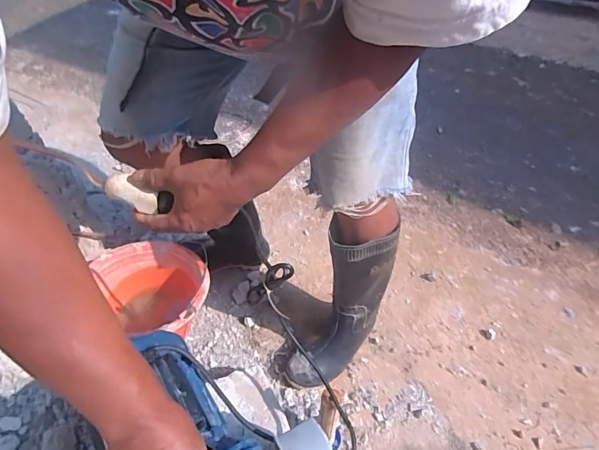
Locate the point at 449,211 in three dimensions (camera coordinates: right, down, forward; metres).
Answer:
(0.483, -0.042, 1.285)

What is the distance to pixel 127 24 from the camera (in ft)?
1.97

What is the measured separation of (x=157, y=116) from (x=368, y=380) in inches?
27.64

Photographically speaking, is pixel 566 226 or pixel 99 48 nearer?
pixel 566 226

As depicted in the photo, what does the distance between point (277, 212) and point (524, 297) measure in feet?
2.41

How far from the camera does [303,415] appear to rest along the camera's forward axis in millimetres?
844

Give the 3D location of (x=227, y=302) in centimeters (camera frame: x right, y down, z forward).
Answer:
(-18.4, 19.8, 103.5)

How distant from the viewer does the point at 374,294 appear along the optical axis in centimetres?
80.5

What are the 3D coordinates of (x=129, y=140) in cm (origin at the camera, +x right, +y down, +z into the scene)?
(-27.3, -13.5, 64.9)

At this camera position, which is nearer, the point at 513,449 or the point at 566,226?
the point at 513,449

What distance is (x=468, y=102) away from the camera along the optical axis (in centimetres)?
168.6

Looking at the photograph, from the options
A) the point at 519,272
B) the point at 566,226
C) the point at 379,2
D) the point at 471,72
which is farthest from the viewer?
the point at 471,72

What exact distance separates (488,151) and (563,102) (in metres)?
0.56

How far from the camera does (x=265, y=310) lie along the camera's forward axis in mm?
1038

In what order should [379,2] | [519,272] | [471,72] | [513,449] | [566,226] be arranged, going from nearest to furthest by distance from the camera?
[379,2] < [513,449] < [519,272] < [566,226] < [471,72]

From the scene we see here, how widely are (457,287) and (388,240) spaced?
0.49m

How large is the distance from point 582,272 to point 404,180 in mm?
827

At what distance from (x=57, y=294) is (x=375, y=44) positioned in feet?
1.02

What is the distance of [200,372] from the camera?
659 mm

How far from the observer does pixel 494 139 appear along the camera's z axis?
1.55 meters

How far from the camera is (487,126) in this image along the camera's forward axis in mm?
1613

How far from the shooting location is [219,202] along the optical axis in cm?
42.6

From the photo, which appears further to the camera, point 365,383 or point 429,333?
point 429,333
